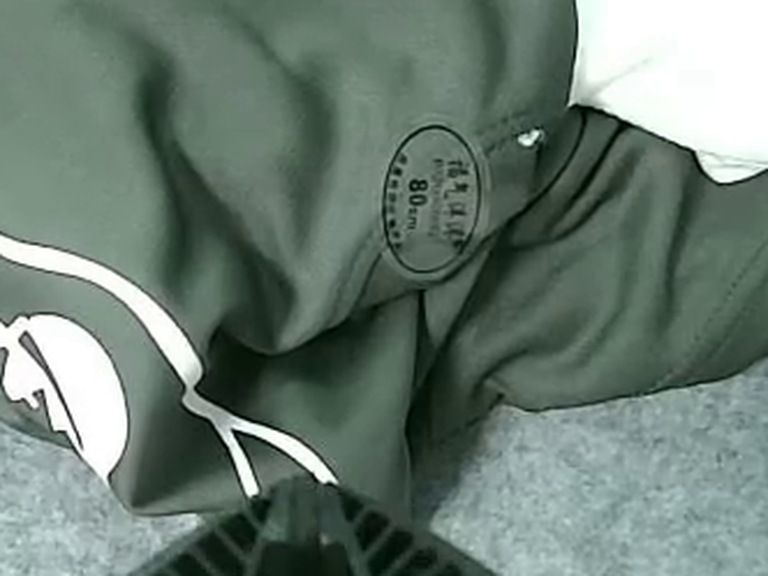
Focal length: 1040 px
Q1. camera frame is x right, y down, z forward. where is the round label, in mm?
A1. (11, -27, 225)

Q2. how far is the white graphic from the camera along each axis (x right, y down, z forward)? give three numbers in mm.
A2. (-68, 8, 224)

